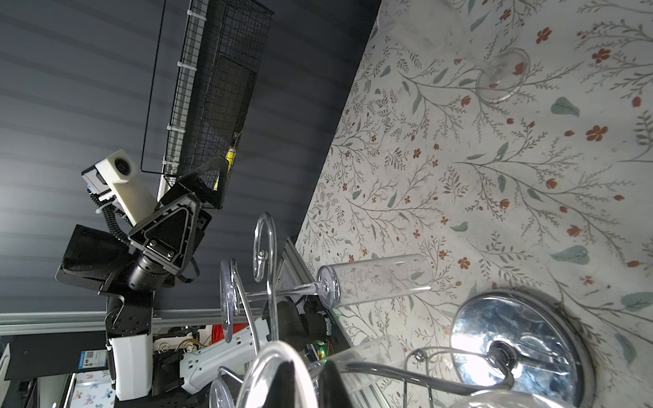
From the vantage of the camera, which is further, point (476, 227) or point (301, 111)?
point (301, 111)

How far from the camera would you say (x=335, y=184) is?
727 mm

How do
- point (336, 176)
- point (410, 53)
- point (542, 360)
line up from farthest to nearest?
1. point (336, 176)
2. point (410, 53)
3. point (542, 360)

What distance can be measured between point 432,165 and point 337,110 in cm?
37.9

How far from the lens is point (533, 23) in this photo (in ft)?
1.31

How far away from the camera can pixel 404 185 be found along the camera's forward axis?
540mm

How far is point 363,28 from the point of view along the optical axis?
733 mm

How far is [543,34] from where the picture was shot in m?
0.39

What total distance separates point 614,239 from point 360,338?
413 mm

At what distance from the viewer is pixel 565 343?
1.001ft

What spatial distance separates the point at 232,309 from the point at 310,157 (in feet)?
1.99

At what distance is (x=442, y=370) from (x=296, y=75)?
64.6cm

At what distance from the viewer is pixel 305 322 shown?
0.62 metres

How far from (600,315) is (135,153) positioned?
798mm

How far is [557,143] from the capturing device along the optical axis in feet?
1.17

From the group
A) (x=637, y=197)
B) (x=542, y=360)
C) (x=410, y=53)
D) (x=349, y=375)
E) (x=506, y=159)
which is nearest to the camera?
(x=637, y=197)

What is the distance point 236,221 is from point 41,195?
16.49 inches

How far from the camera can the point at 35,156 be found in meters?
0.53

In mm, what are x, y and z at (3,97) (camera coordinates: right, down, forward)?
(-586, -180, 481)

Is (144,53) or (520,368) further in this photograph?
(144,53)

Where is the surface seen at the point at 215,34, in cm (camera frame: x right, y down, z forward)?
(-22.8, -32.4, 57.8)

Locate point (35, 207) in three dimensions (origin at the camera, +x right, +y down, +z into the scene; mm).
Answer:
(-624, 8, 567)
